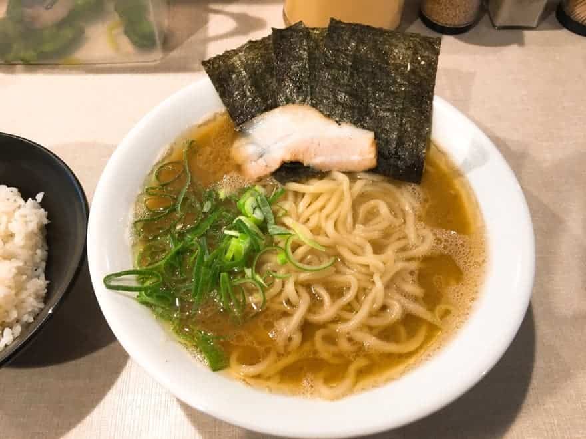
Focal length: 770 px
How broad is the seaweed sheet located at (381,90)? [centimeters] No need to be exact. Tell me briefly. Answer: Probably around 6 cm.
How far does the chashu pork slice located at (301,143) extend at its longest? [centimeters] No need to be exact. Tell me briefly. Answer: Roughly 7 cm at its longest.
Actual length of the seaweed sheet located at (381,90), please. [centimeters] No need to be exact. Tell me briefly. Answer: Best guess, 9 cm.
